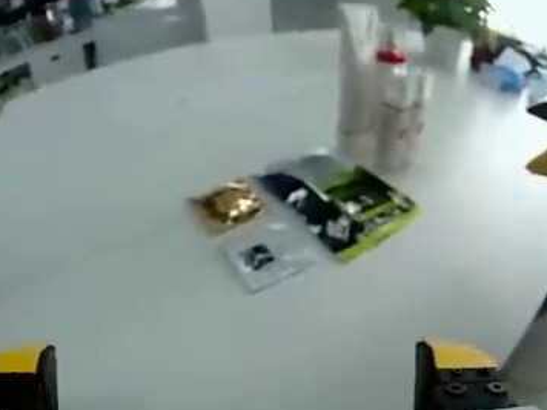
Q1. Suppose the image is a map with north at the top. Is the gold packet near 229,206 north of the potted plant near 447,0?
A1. no

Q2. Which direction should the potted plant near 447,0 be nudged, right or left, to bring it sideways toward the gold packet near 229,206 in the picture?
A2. left

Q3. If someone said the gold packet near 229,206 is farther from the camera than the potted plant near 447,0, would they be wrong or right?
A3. wrong

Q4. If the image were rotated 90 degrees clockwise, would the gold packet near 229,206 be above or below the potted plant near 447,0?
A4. above

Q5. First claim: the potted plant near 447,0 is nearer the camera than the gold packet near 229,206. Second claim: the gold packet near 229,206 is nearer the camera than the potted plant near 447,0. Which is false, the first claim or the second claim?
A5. the first claim

